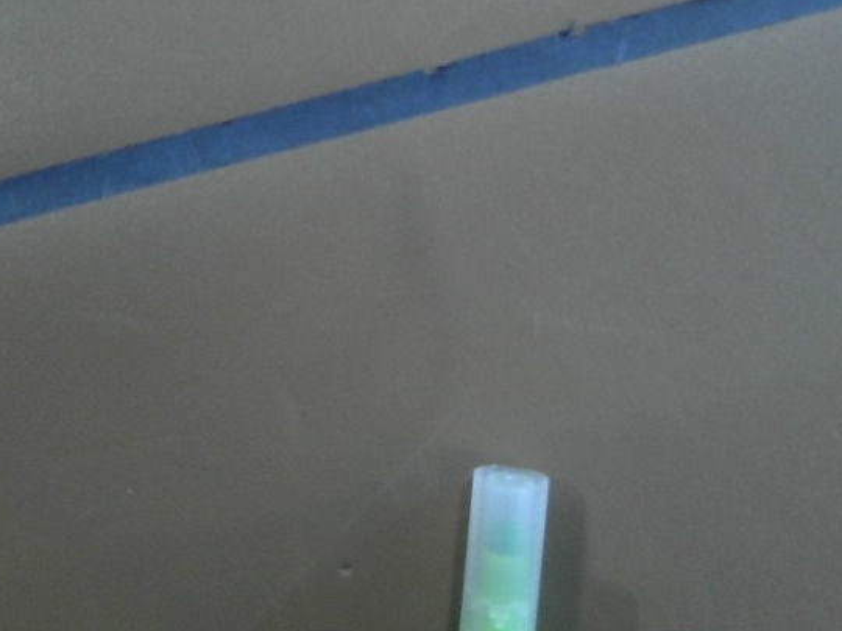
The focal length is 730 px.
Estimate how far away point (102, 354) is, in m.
0.160
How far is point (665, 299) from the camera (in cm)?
15.8
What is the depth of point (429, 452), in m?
0.158
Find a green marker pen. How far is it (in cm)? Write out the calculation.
Position in the image: (505, 535)
Edge pixels: (467, 553), (542, 560)
Size in the image = √((542 - 467)² + (560 - 553)²) = 75 px
Physical size ≈ 1.6 cm
Distance from the camera = focal length · physical size / size in the image = 730 · 1.6 / 75 = 15.6 cm
